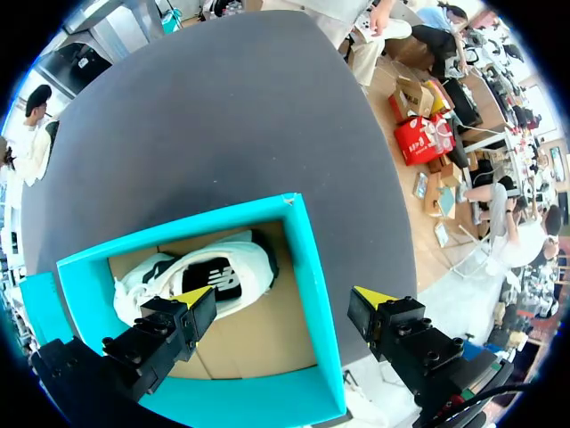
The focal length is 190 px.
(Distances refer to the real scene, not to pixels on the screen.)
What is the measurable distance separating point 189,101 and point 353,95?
1.084 ft

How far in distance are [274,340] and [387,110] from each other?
1.611m

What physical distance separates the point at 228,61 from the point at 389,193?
1.418 feet

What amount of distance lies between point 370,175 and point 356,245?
126 millimetres

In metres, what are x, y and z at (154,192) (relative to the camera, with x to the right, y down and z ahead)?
(-0.222, -0.045, 0.268)

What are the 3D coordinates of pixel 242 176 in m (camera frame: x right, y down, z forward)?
(-0.064, -0.064, 0.283)

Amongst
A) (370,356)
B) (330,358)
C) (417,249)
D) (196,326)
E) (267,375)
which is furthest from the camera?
(417,249)

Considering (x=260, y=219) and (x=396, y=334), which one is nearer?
(x=396, y=334)

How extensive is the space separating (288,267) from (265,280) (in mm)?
101

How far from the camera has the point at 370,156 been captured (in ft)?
1.007

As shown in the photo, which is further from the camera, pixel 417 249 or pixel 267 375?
pixel 417 249

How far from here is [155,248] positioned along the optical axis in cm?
26.0

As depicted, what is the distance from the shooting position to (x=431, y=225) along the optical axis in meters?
1.144

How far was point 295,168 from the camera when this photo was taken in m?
0.292

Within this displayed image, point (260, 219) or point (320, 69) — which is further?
point (320, 69)

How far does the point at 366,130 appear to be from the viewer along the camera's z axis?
310 millimetres

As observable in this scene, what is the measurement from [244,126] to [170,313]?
300 millimetres

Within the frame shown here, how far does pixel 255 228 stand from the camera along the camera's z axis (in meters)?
0.279

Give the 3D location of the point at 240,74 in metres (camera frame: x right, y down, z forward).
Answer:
(-0.087, -0.290, 0.293)

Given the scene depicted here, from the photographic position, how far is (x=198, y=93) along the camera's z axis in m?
0.283

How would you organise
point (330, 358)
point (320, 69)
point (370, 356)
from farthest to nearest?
1. point (320, 69)
2. point (370, 356)
3. point (330, 358)

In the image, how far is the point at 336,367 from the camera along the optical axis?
0.143m

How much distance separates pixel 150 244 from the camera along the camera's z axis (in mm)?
211
